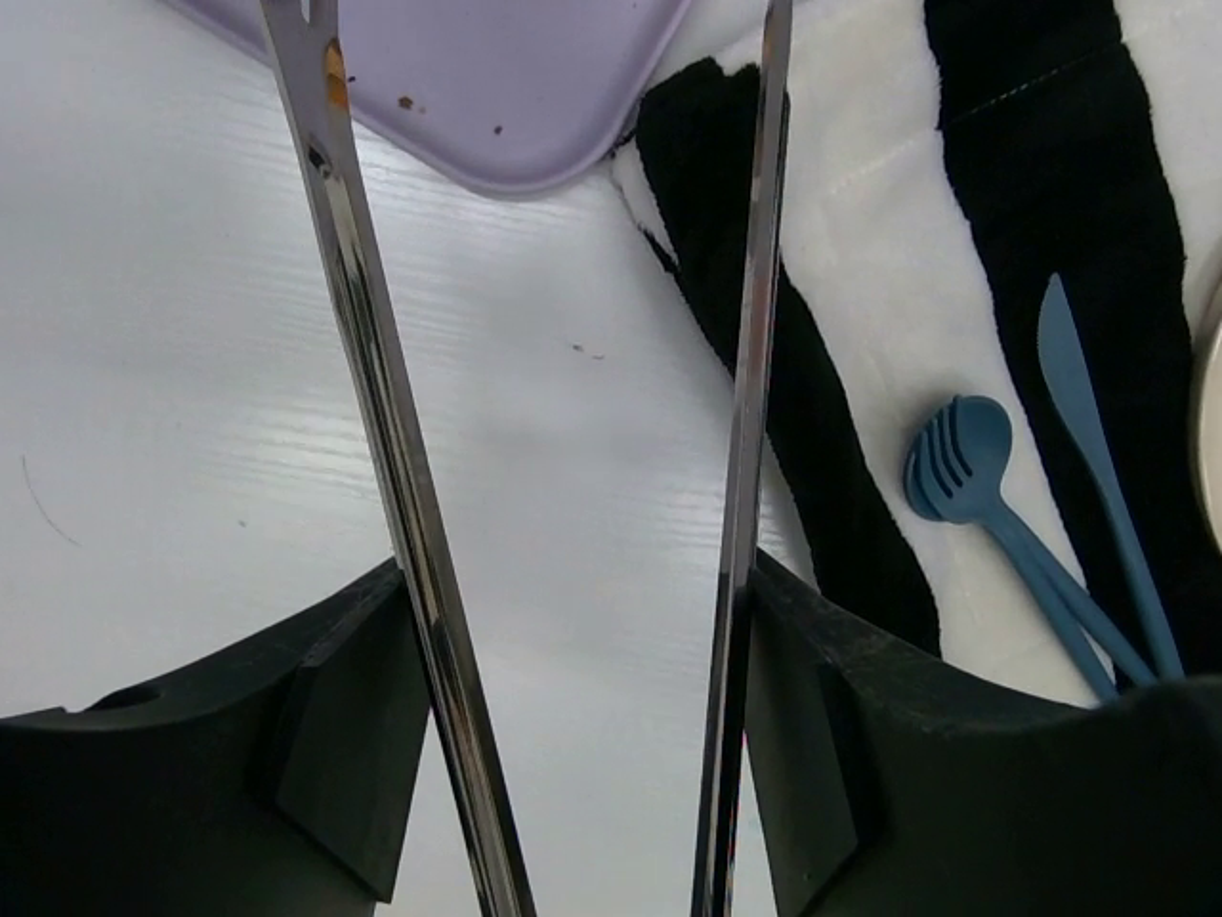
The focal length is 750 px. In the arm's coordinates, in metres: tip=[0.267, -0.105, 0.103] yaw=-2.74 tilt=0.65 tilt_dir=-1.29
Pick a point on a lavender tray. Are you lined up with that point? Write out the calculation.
Lavender tray: at (506, 94)
Spot straight below the gripper: (572, 449)
Error right in the image ≈ -0.016 m
Error up in the image ≈ 0.102 m
Image right, in the arm's axes = (cos(yaw), sin(yaw)) = (cos(-2.74), sin(-2.74)) = (-0.920, -0.391)
Image up, in the arm's axes = (-sin(yaw), cos(yaw)) = (0.391, -0.920)
Move = error right · image right + error up · image up = -0.016 · (-0.920, -0.391) + 0.102 · (0.391, -0.920) = (0.055, -0.088) m
Target = tip + move = (0.267, -0.105) + (0.055, -0.088) = (0.322, -0.193) m
Distance to move = √(0.055² + (-0.088)²) = 0.104 m
Lined up (within 0.02 m)? 0.104 ≥ 0.02, so no
